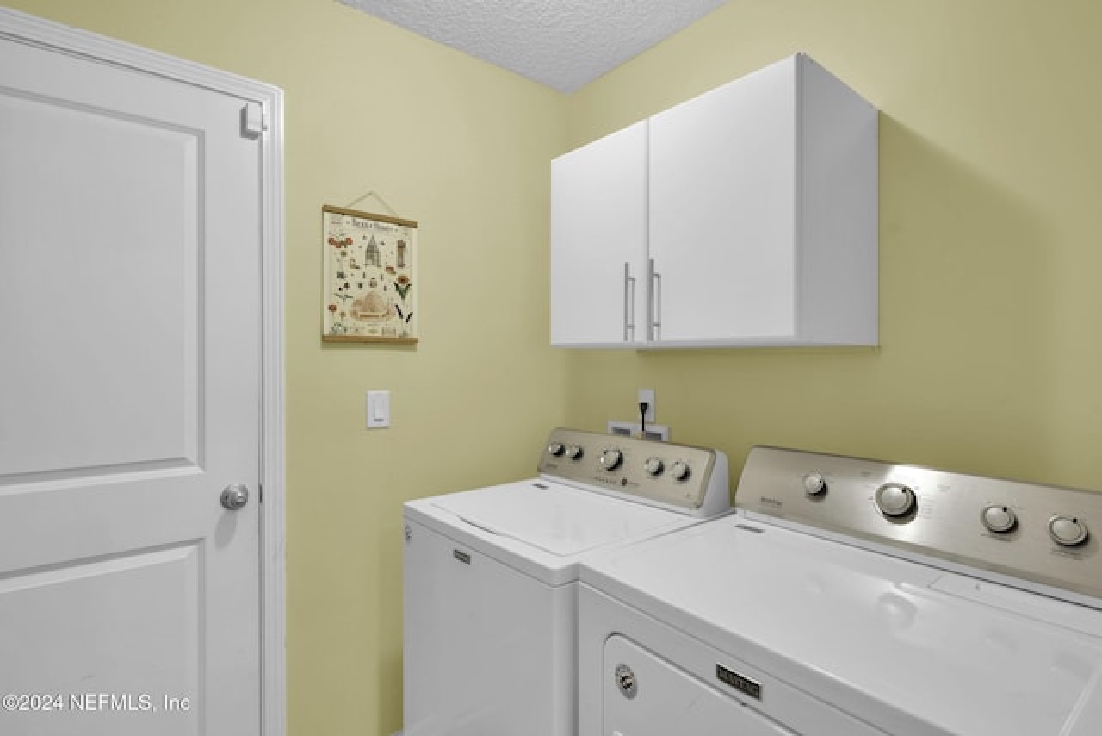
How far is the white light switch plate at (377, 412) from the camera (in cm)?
188.6
